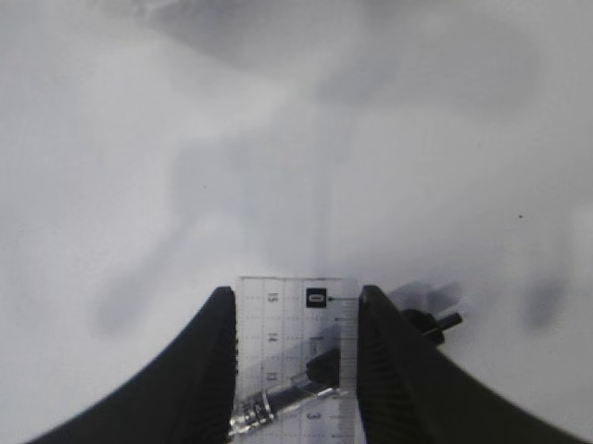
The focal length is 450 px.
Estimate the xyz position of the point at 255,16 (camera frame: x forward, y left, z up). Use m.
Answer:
(0.162, 0.015, 0.066)

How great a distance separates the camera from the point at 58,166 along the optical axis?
0.165 metres

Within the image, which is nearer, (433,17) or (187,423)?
(187,423)

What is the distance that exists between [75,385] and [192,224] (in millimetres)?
74

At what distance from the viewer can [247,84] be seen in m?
0.163

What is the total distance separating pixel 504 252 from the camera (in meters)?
0.170

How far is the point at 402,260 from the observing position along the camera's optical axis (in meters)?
0.170

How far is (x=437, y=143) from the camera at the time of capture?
0.546ft

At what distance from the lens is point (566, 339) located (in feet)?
0.568

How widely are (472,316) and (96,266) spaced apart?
0.461 ft

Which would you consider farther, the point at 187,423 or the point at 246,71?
the point at 246,71

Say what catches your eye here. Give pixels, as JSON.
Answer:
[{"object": "ruler", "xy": [296, 343]}]

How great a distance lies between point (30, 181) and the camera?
0.541 ft

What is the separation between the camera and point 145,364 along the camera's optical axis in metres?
0.170

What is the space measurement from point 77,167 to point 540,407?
0.639ft

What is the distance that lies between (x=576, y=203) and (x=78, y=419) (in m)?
0.172

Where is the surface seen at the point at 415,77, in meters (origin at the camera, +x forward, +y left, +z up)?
(0.164, -0.042, 0.046)
